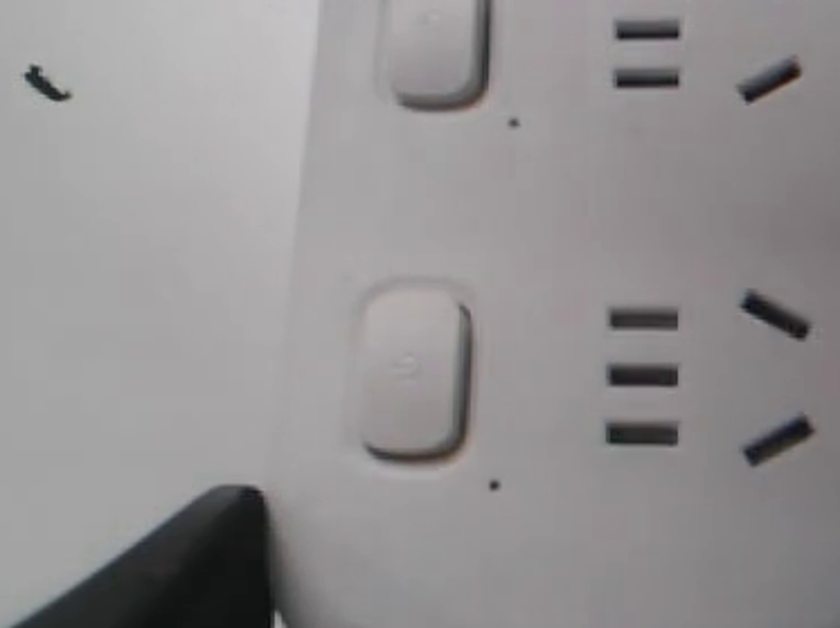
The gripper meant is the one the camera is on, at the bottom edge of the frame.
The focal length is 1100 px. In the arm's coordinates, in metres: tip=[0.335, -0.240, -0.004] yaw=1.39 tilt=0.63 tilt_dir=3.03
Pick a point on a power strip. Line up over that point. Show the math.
Power strip: pixel (597, 223)
Where the gripper would land: (599, 605)
Error right in the image ≈ 0.000 m
Error up in the image ≈ 0.040 m
Image right, in the arm's axes = (cos(yaw), sin(yaw)) = (cos(1.39), sin(1.39)) = (0.180, 0.984)
Image up, in the arm's axes = (-sin(yaw), cos(yaw)) = (-0.984, 0.180)
Move = error right × image right + error up × image up = 0.000 × (0.180, 0.984) + 0.040 × (-0.984, 0.180) = (-0.039, 0.007) m
Goal = tip + move = (0.335, -0.240) + (-0.039, 0.007) = (0.296, -0.233) m
Length of the move = √((-0.039)² + 0.007²) = 0.040 m
Lined up before the move (within 0.02 m)? 0.040 ≥ 0.02, so no
